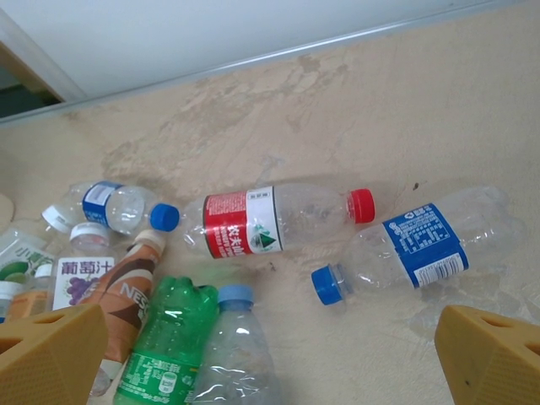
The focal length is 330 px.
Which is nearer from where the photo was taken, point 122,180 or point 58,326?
point 58,326

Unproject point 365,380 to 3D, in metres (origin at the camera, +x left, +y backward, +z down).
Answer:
(-0.076, -0.256, 0.140)

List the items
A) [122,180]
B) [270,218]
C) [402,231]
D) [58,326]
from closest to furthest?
[58,326], [402,231], [270,218], [122,180]

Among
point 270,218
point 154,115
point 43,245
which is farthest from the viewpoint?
point 154,115

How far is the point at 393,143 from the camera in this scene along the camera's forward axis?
0.360 meters

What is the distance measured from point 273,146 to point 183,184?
5.01 inches

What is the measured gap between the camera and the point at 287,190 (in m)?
0.304

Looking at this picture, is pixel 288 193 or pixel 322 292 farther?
pixel 288 193

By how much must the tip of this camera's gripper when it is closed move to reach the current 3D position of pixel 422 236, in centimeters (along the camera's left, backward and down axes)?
(-11.3, -15.1, -0.7)

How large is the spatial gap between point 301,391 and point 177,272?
0.176m

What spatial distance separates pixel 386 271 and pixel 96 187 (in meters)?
0.336

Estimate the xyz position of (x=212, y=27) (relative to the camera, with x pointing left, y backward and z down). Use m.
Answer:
(0.096, -0.568, -0.298)

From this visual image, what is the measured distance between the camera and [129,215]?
37.0 cm

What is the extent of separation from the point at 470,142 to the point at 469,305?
6.47 inches

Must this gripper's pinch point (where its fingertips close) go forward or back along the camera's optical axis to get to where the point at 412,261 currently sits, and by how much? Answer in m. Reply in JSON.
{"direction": "forward", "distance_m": 0.148}

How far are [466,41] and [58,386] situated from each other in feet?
1.625

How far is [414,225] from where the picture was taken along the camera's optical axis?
251 mm

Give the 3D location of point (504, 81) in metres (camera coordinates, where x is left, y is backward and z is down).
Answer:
(-0.255, -0.354, -0.128)

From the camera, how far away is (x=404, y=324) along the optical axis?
0.877 ft

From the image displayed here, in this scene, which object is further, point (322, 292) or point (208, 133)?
point (208, 133)

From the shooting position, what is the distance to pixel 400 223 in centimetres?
25.8

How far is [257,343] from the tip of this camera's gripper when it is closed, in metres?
0.193

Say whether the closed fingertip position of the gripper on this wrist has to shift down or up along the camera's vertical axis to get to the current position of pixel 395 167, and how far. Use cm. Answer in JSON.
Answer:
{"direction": "up", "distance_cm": 6.8}

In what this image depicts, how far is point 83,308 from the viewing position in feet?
0.284

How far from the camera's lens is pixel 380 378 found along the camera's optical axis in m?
0.254

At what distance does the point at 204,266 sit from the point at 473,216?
0.834 feet

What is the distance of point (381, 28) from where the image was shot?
1.539 ft
